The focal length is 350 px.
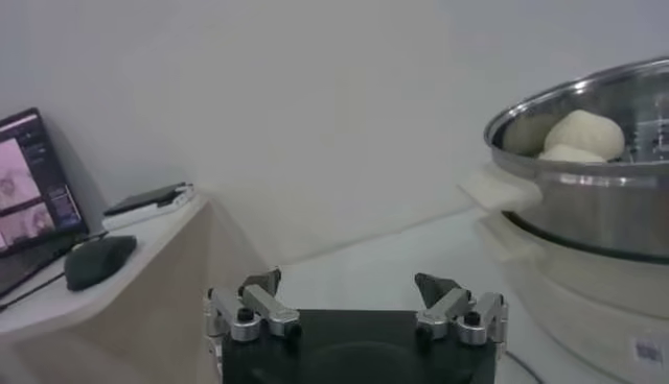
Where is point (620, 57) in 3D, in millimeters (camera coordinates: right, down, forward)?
(467, -223, 559)

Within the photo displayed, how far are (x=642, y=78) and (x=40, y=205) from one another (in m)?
0.961

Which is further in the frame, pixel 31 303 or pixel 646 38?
pixel 646 38

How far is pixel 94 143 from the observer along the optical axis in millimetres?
664

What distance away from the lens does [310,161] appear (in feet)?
2.140

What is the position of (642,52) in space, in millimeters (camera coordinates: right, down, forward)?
(500, -230, 556)

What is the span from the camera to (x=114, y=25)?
0.591m

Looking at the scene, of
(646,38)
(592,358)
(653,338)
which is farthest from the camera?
(646,38)

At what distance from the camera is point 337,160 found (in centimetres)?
64.9

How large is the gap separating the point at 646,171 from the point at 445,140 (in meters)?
0.422

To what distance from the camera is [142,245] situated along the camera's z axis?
0.489m

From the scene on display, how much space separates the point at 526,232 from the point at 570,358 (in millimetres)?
147

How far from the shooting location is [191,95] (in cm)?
62.4

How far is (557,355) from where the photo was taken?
0.348m

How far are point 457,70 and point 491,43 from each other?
2.66 inches

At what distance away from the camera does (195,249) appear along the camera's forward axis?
730 millimetres

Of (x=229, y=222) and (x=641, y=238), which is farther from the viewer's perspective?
(x=229, y=222)

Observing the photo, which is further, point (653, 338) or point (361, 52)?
point (361, 52)

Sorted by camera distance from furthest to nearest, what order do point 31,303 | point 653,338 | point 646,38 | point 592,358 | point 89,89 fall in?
1. point 89,89
2. point 646,38
3. point 31,303
4. point 592,358
5. point 653,338

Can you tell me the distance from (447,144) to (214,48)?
1.468ft

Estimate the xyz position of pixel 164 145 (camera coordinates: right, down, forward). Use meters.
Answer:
(-0.330, -0.092, 0.658)

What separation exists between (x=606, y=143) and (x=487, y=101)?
25.9cm

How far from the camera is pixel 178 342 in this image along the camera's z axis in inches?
32.24
